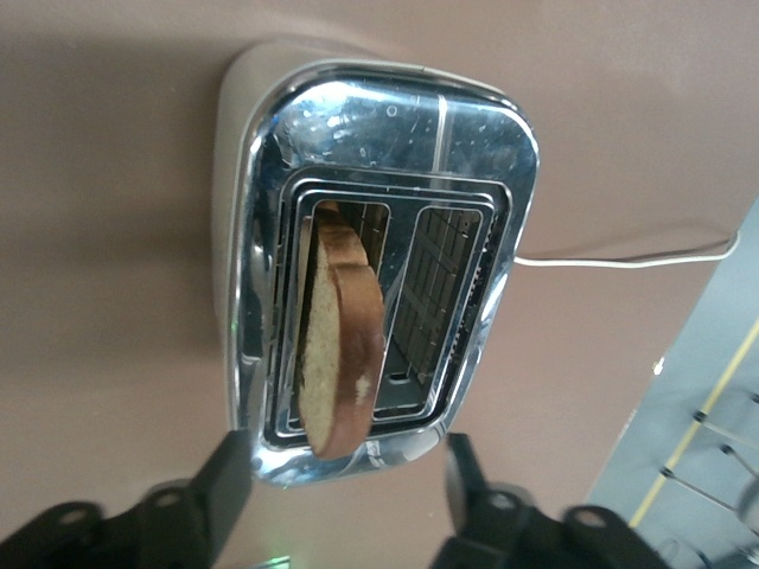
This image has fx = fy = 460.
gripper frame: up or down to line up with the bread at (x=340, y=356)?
Up.
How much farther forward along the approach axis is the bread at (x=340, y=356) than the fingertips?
16mm.
